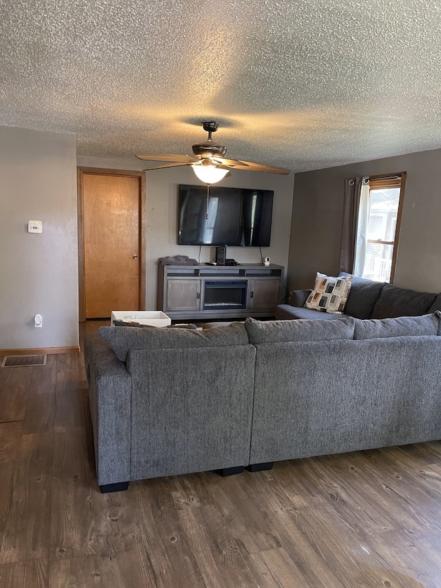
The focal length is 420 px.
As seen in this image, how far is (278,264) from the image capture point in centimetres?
677

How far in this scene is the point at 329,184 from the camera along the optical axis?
18.8ft

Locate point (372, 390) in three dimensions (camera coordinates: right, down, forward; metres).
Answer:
(0.95, 0.60, 2.60)

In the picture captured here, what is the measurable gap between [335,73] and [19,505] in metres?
2.76

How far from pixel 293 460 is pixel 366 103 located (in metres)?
2.35

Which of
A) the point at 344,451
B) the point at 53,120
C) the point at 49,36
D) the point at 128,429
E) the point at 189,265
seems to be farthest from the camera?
the point at 189,265

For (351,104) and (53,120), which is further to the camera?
(53,120)

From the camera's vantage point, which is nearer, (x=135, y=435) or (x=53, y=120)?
(x=135, y=435)

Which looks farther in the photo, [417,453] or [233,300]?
[233,300]

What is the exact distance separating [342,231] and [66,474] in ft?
13.7

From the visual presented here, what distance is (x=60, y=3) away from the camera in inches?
61.7

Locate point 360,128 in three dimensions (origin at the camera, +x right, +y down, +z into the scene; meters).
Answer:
(1.14, -1.34, 3.38)

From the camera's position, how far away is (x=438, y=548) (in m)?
1.97

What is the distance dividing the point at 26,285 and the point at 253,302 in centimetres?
322

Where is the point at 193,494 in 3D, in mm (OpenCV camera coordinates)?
(-150, 1103, 2293)

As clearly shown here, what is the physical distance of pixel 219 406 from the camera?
235cm

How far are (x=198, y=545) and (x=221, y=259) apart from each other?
4577 mm

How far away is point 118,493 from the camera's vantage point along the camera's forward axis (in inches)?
89.4

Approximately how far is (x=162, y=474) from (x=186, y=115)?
8.21 ft

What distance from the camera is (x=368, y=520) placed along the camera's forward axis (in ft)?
7.04

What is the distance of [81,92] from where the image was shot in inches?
105

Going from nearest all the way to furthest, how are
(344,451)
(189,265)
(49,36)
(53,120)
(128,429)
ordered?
1. (49,36)
2. (128,429)
3. (344,451)
4. (53,120)
5. (189,265)

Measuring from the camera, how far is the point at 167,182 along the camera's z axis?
5988mm
